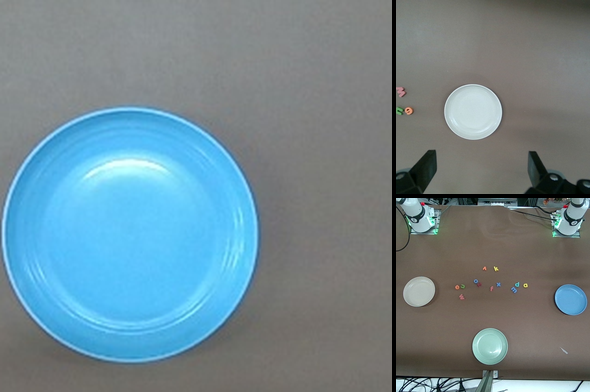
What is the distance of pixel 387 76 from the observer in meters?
0.590

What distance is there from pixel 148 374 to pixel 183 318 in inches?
2.32

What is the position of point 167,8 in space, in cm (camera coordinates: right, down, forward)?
(-2.3, -14.2, 57.1)

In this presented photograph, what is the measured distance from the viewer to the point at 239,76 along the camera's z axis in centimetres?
57.8

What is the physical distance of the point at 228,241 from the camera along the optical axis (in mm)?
569

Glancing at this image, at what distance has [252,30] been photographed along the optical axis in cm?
57.8

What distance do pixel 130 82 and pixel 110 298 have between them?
0.558 feet

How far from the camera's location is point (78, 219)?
0.562 metres

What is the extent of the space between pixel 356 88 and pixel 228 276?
0.179m

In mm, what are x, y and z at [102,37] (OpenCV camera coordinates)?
(-73, -120, 567)

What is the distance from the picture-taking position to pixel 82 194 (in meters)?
0.562

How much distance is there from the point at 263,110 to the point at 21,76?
19.0cm

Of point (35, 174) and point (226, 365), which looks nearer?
point (35, 174)

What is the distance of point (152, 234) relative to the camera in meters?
0.569

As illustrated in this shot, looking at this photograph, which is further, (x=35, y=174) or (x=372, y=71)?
(x=372, y=71)

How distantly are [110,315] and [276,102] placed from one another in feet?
0.700

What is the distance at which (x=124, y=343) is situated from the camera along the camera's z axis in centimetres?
56.0

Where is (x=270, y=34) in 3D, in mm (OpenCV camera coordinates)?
(57, -123, 579)

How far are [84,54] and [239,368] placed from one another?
281 mm

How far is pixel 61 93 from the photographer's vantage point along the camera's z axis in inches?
22.25
